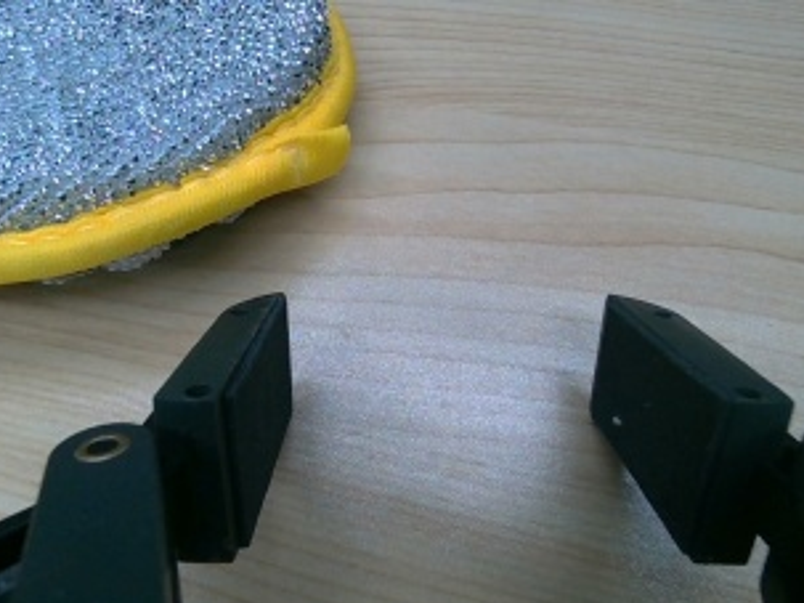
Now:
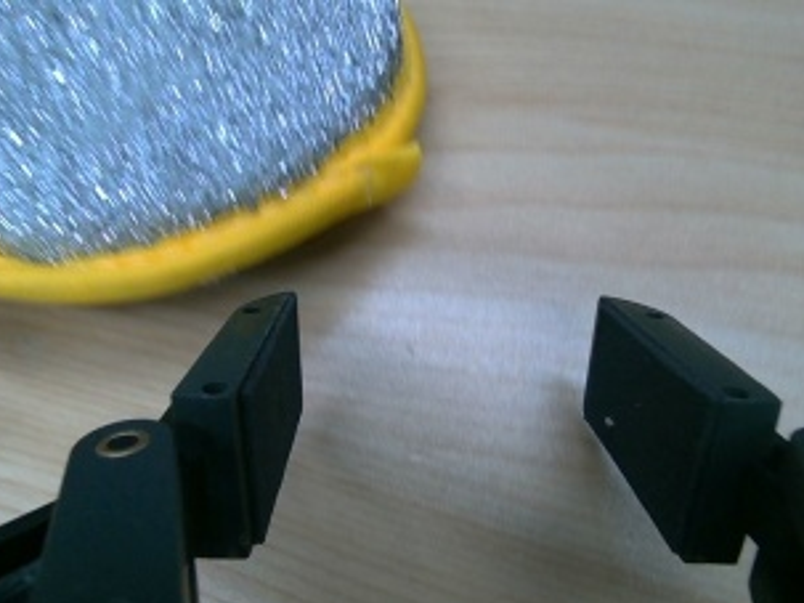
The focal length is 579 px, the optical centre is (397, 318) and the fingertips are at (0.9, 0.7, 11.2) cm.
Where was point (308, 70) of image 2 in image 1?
[234, 53]
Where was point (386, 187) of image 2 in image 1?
[314, 166]
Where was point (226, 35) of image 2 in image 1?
[150, 21]
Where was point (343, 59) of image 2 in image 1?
[269, 44]
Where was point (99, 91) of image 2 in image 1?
[12, 71]
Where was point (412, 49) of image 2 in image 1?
[341, 44]
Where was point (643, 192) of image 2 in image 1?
[571, 178]
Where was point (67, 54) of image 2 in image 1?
out of view
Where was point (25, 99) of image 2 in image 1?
out of view
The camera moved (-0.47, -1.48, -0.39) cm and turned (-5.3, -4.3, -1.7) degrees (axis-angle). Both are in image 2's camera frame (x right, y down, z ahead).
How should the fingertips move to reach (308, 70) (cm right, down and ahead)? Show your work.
Match in image 1: (234, 53)
Lens distortion: small
Corrected for the turn = (234, 53) rotated by (5.3, 4.3, 1.7) degrees = (282, -14)
Parallax in y = -14 − 70 = -84 px
Pixels from centre = -14 − 318 = -332 px
Depth = (focal length × move down − pixels from centre × move ahead) / parallax = (579 × (-1.48) − (-332) × (-0.39)) / (-84) = (-856.92 − 129.48) / (-84) = -986.4 / (-84) = 11.7 cm
Right of the camera = (x − centre x) × depth / focal length = (308 − 397) × 11.7 / 579 = -1.8 cm
Down from the camera = (y − centre y) × depth / focal length = (70 − 318) × 11.7 / 579 = -5.0 cm
Offset = (right, down, depth) − fingertips = (-1.8, -5.0, 11.7) − (0.9, 0.7, 11.2) = (-2.7, -5.7, 0.5) cm
If I closed now, would that point be between the fingertips? no
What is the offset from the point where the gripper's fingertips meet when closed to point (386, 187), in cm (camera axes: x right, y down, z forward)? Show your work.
Match in image 1: (314, 166)
Lens distortion: small
Corrected for the turn = (314, 166) rotated by (5.3, 4.3, 1.7) degrees = (362, 107)
Parallax in y = 107 − 187 = -80 px
Pixels from centre = 107 − 318 = -211 px
Depth = (focal length × move down − pixels from centre × move ahead) / parallax = (579 × (-1.48) − (-211) × (-0.39)) / (-80) = (-856.92 − 82.29) / (-80) = -939.21 / (-80) = 11.7 cm
Right of the camera = (x − centre x) × depth / focal length = (386 − 397) × 11.7 / 579 = -0.2 cm
Down from the camera = (y − centre y) × depth / focal length = (187 − 318) × 11.7 / 579 = -2.6 cm
Offset = (right, down, depth) − fingertips = (-0.2, -2.6, 11.7) − (0.9, 0.7, 11.2) = (-1.1, -3.3, 0.5) cm
If I closed now, would that point be between the fingertips? no
